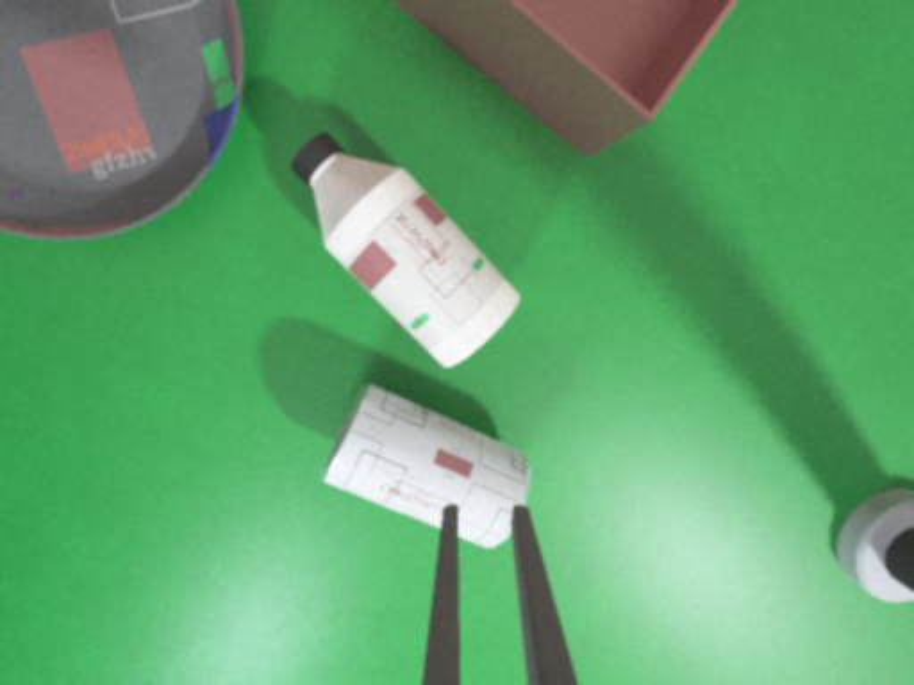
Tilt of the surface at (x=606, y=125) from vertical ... 0 deg
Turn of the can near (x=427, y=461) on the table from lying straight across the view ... 27 deg
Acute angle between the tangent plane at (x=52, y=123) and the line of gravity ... 90 deg
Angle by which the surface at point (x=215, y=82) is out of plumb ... 65 deg
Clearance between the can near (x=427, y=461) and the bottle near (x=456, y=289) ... 3.2 centimeters
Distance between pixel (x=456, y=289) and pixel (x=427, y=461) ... 10.2 centimeters
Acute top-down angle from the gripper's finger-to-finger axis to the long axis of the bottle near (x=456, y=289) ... 45 deg
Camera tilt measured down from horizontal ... 79 deg
